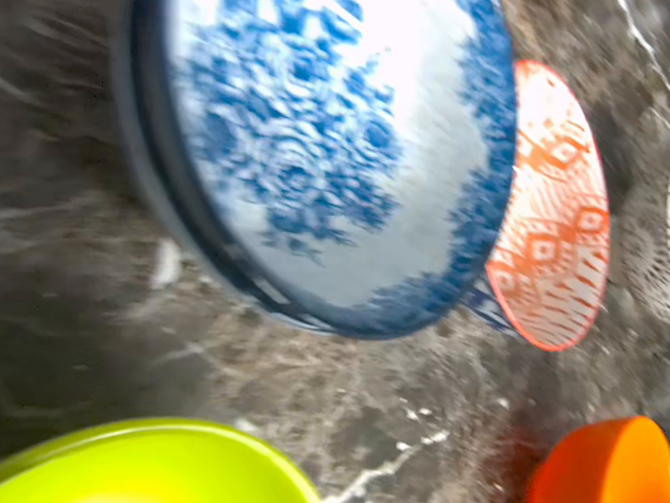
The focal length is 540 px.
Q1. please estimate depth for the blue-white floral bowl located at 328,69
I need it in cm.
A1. Approx. 18.1 centimetres.

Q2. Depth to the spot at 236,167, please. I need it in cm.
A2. Approx. 15.8 centimetres.

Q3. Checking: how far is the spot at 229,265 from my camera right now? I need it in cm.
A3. Approx. 12.1 centimetres.

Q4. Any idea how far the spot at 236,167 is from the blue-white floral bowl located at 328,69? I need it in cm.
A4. Approx. 4.8 centimetres.

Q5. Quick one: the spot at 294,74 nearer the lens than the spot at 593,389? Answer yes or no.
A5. Yes.

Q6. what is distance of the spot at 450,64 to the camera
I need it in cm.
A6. Approx. 17.9 centimetres.

